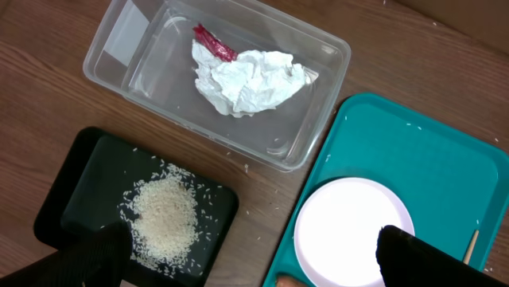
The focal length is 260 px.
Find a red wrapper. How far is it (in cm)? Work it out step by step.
Location: (219, 50)
Edge pixels: (193, 28), (233, 60)
Size in pixels = sqrt((233 - 193)^2 + (60 - 28)^2) = 51 px
Physical size ≈ 8.0 cm
Depth = focal length * physical size / size in pixels = 260 * 8.0 / 51 = 40.8 cm
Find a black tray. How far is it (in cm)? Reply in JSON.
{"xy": [103, 167], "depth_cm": 42.3}
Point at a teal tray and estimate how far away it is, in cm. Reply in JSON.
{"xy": [390, 146], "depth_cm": 42.6}
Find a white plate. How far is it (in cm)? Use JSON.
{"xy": [352, 206], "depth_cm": 41.6}
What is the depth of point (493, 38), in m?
0.424
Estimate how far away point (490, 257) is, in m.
0.415
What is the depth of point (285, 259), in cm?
41.3
